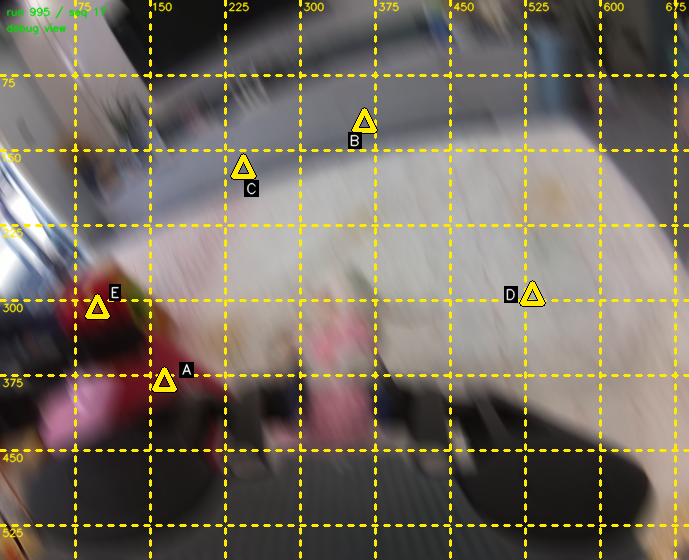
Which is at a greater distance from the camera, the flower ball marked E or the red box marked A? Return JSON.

{"result": "red box"}

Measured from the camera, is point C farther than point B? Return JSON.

{"result": true}

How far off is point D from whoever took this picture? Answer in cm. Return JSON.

{"result_cm": 24.1}

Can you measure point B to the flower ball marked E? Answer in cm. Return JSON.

{"result_cm": 161.6}

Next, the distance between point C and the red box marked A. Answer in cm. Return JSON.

{"result_cm": 176.8}

